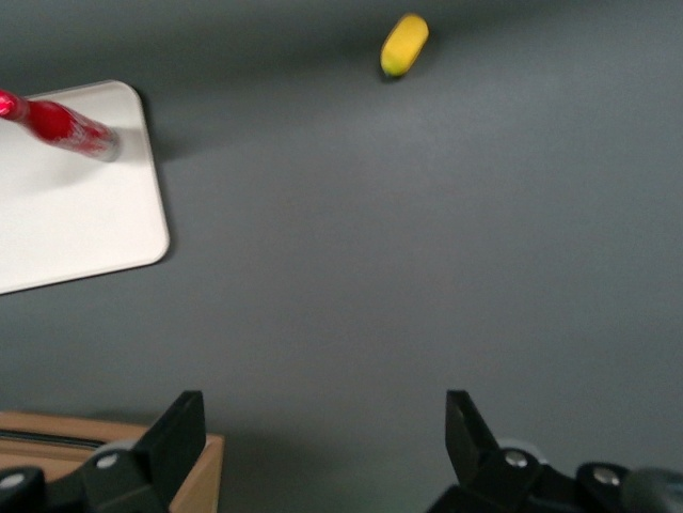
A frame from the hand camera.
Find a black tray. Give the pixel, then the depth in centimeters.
can't see any black tray

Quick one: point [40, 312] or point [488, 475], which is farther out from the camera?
point [40, 312]

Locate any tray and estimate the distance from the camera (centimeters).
[74, 219], 59.0cm

